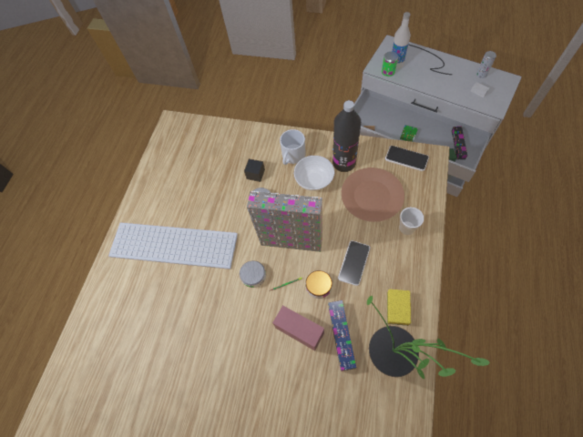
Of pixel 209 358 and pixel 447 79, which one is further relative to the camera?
pixel 447 79

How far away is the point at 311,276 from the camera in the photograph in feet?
4.16

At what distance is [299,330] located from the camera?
1.15 m

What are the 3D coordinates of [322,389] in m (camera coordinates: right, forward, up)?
(0.088, 1.150, -0.495)

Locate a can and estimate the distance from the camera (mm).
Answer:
(252, 274), 1284 mm

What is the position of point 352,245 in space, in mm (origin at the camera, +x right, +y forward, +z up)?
(206, 1332, -90)

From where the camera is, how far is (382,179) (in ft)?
4.71

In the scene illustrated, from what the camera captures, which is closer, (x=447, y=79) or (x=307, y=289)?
(x=307, y=289)

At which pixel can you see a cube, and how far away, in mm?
(254, 170), 1436 mm

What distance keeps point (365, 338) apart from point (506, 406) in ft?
3.79

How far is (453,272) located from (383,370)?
1300 mm

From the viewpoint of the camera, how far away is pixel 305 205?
1101mm

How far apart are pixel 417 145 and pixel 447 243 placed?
3.120 feet

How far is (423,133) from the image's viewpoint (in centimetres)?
220.0

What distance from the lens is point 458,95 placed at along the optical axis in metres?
2.04

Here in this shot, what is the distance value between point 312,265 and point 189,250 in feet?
1.39

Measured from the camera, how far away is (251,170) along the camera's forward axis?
1.44 m

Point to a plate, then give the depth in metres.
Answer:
[373,194], 1.417 metres

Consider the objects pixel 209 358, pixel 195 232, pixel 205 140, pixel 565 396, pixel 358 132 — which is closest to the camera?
pixel 209 358

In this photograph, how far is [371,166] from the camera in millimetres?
1475

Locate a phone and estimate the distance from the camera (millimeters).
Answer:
[407,157], 1469 millimeters
